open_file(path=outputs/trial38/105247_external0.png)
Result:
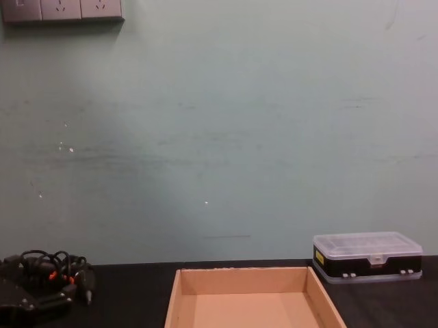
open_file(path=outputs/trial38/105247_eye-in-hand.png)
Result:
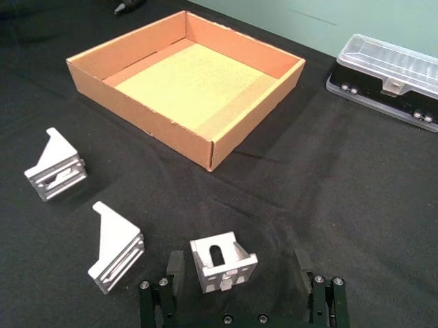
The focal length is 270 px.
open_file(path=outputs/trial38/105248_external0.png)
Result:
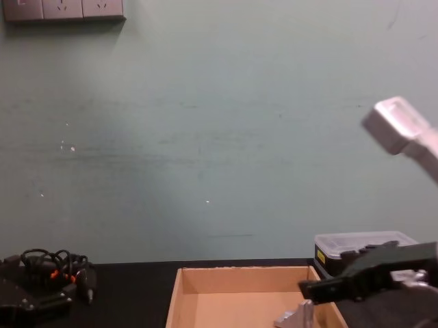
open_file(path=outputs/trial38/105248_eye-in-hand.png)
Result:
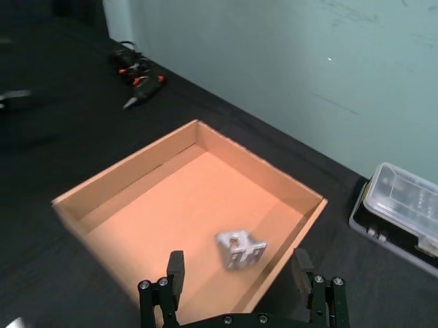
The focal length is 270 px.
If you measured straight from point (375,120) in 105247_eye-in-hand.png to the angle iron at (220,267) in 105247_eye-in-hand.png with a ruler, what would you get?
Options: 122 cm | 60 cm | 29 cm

29 cm

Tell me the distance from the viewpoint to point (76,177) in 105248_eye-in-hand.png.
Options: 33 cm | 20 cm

33 cm

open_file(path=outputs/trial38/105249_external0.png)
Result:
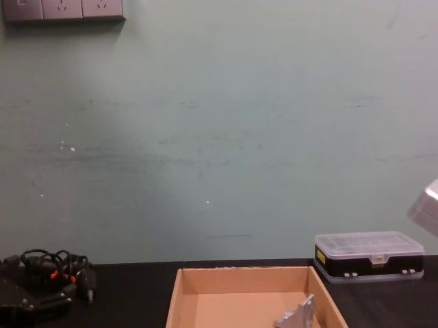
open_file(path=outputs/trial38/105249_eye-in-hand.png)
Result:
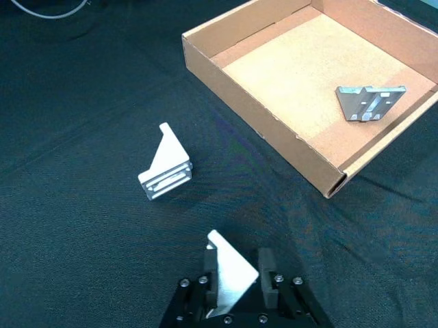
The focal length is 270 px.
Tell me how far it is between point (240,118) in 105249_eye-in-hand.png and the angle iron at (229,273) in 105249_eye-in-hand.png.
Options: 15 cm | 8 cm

15 cm

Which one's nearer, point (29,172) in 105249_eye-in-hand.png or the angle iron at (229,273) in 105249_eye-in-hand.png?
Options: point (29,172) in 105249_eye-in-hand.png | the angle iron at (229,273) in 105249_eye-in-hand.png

the angle iron at (229,273) in 105249_eye-in-hand.png

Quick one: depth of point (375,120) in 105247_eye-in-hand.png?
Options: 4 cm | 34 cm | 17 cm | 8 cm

34 cm

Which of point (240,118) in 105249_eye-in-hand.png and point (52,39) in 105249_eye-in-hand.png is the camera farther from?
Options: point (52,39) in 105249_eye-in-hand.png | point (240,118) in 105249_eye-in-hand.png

point (52,39) in 105249_eye-in-hand.png

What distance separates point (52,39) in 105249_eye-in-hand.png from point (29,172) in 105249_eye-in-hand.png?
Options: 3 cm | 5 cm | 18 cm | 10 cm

18 cm

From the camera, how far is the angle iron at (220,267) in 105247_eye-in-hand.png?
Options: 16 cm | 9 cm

16 cm

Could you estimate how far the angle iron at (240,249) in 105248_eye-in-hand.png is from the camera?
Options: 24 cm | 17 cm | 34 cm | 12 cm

24 cm

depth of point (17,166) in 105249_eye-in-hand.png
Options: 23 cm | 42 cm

23 cm

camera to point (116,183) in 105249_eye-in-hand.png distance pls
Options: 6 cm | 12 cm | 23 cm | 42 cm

23 cm

